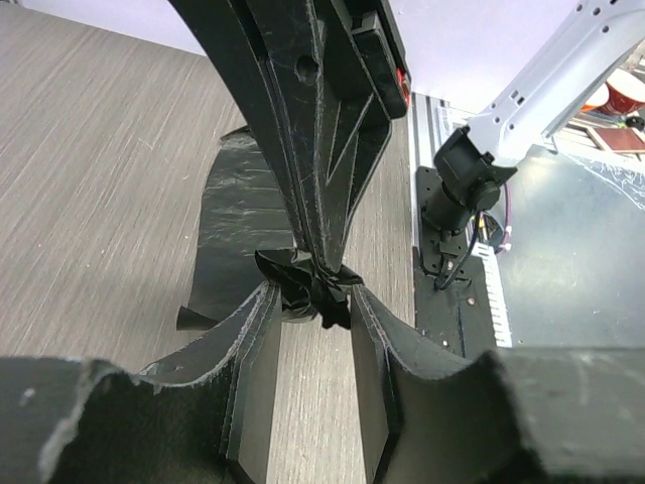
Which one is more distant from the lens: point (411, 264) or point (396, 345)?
point (411, 264)

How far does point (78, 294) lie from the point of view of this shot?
40.8 centimetres

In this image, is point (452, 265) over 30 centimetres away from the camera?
yes

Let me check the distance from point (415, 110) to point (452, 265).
34.3 centimetres

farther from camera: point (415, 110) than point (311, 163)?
yes

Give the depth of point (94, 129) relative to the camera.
53.6 centimetres

